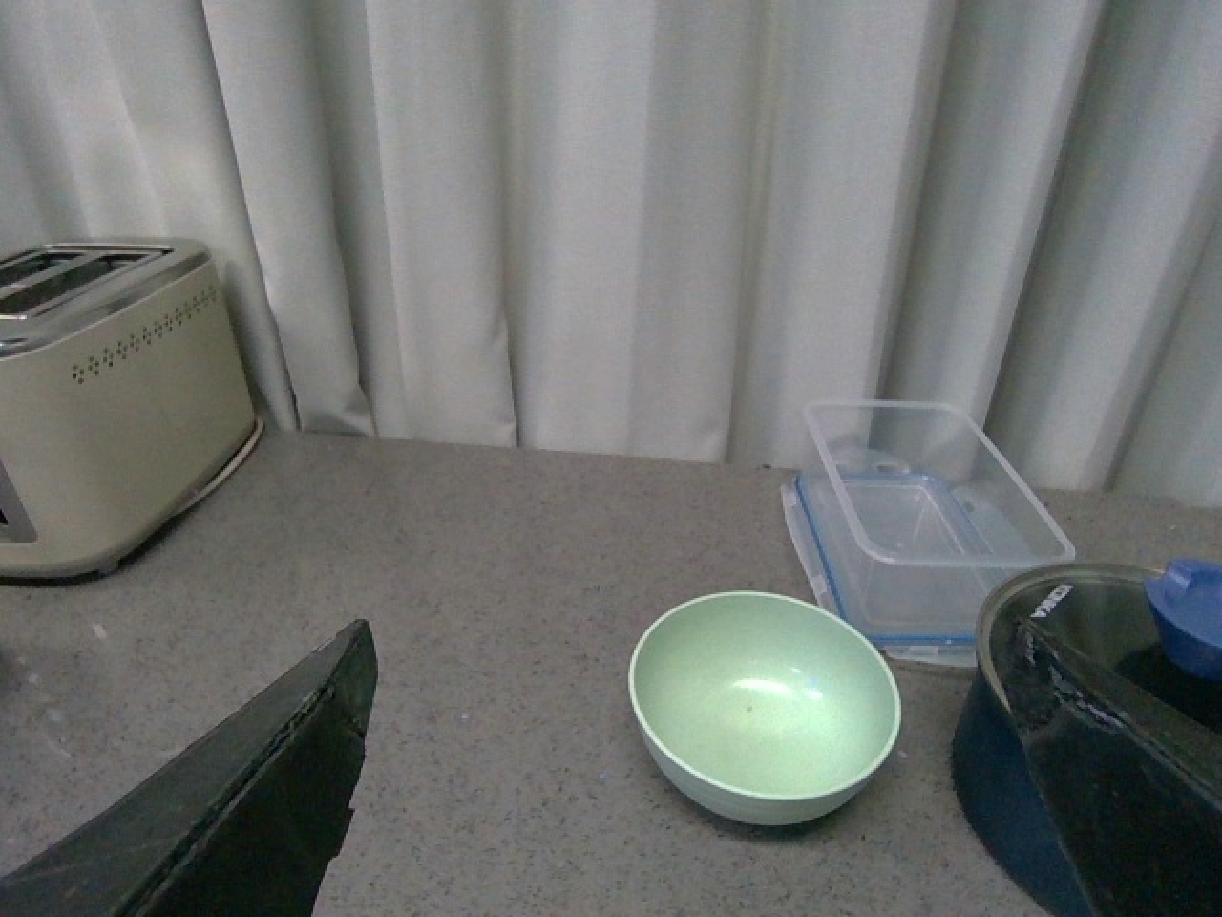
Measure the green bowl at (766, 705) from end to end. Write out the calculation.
Real size ≈ 13.2 cm
Edge pixels: (670, 612), (853, 794)
Size in pixels = √((853 - 670)² + (794 - 612)²) = 258 px
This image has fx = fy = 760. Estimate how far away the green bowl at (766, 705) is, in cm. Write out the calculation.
Depth = focal length · real size / size in pixels = 760 · 13.2 / 258 = 38.9 cm
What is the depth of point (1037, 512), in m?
0.479
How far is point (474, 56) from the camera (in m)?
0.530
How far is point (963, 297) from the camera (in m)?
0.593
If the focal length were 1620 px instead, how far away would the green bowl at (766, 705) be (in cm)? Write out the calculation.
Depth = focal length · real size / size in pixels = 1620 · 13.2 / 258 = 82.9 cm
